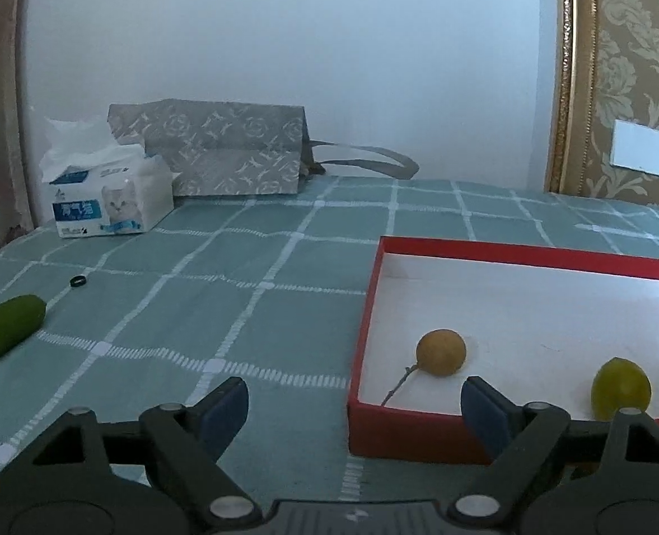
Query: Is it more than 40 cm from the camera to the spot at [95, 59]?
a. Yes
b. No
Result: a. Yes
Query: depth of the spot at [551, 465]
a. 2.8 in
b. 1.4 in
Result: a. 2.8 in
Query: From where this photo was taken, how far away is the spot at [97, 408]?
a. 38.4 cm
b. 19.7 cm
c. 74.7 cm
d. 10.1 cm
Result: b. 19.7 cm
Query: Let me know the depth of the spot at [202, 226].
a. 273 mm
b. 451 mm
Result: b. 451 mm
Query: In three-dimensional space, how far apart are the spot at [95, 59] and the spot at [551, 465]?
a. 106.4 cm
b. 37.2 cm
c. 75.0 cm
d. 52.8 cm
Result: a. 106.4 cm
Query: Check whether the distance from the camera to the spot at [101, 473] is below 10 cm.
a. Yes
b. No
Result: a. Yes
